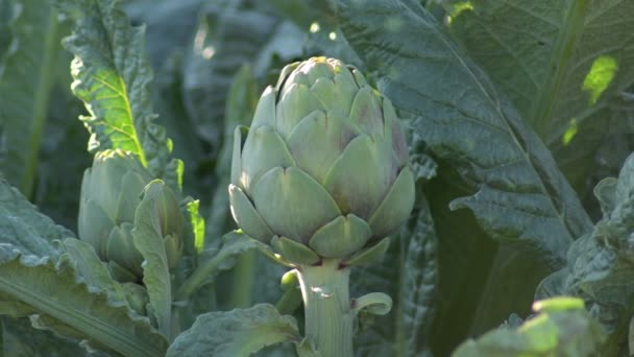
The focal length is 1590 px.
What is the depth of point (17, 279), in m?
0.877
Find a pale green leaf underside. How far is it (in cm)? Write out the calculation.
Pixel: (153, 255)
Opposite edges: (147, 186), (168, 338)
Span in the image = √((168 - 147)² + (338 - 186)²) = 153 px
Physical span ≈ 8.6 cm
Depth = focal length · physical span / span in the image = 1590 · 8.6 / 153 = 89.4 cm
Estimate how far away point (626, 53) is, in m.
0.999
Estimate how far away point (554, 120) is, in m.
1.024
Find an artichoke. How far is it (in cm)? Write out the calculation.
Pixel: (321, 164)
Opposite edges: (309, 262), (334, 60)
Span in the image = √((334 - 309)² + (262 - 60)²) = 204 px
Physical span ≈ 10.8 cm
Depth = focal length · physical span / span in the image = 1590 · 10.8 / 204 = 84.2 cm
